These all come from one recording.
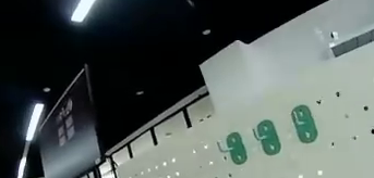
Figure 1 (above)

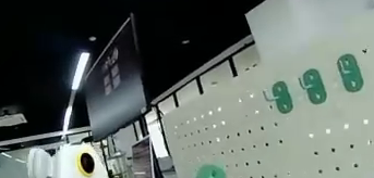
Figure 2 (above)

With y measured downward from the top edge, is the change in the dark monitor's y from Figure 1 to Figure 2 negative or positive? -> negative
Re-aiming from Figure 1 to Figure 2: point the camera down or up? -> down
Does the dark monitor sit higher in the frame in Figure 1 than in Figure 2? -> no
